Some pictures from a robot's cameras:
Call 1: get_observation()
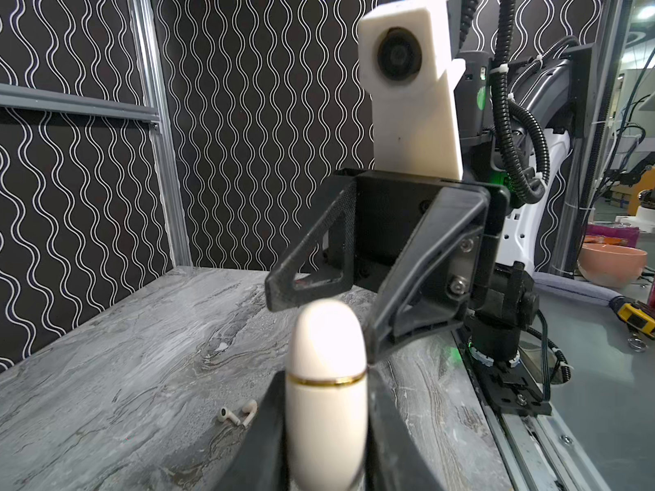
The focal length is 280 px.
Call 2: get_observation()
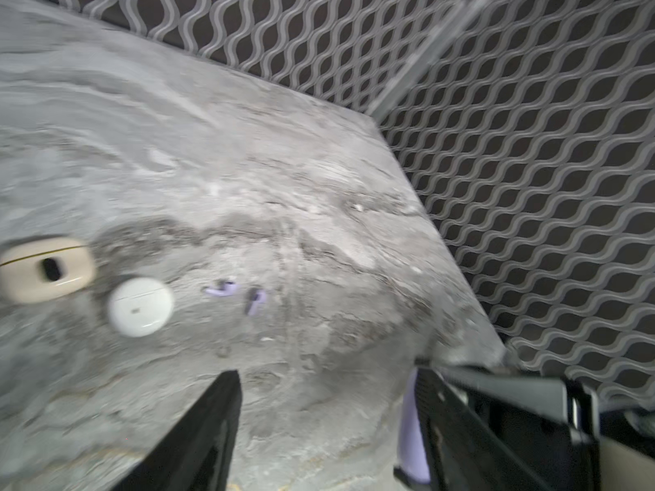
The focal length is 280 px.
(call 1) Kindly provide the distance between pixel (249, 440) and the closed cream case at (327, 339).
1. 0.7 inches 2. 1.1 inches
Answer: 2. 1.1 inches
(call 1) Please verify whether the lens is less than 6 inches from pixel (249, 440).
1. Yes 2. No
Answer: 1. Yes
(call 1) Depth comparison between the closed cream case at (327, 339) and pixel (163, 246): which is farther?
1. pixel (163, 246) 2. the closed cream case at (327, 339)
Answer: 1. pixel (163, 246)
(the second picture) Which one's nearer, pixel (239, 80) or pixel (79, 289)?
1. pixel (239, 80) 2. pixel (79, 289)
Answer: 2. pixel (79, 289)
